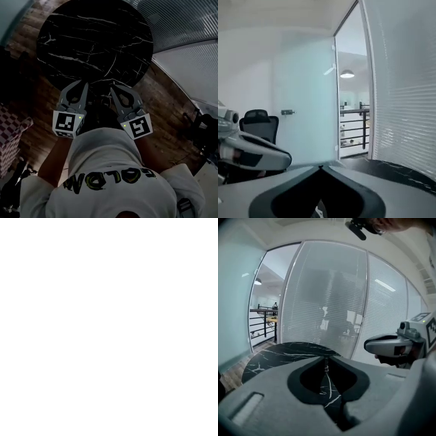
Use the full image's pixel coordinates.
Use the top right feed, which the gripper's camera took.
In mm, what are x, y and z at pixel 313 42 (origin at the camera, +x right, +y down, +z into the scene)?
(-218, -1102, 1713)

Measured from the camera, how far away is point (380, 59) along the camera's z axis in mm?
857

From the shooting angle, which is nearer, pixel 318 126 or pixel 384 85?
pixel 384 85

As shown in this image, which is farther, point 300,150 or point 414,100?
point 300,150

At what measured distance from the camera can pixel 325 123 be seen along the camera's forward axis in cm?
179.6

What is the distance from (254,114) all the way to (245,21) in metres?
1.69

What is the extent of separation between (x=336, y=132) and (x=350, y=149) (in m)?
0.75

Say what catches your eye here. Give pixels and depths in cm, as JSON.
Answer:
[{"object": "black office chair", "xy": [257, 122], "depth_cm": 126.0}]

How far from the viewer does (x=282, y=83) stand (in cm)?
160.8

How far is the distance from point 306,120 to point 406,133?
135.0 cm

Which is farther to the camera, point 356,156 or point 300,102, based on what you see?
point 356,156

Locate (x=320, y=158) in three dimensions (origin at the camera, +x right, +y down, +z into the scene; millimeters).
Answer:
(-110, 838, 1790)

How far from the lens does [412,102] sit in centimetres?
60.8

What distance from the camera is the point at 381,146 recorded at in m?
0.87

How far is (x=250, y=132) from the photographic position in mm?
1226

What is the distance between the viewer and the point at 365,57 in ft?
7.53

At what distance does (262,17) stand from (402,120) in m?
2.46

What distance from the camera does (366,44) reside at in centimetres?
98.6
